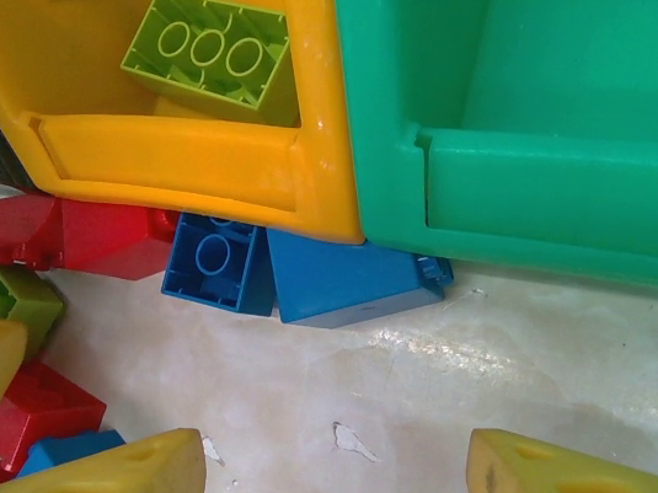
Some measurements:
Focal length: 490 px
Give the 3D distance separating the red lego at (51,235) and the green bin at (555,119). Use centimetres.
17.5 cm
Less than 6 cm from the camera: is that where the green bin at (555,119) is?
No
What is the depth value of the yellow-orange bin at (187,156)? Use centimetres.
13.0 cm
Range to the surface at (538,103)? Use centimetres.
13.4 cm
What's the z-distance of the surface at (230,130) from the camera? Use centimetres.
12.2 cm
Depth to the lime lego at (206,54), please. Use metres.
0.164 m
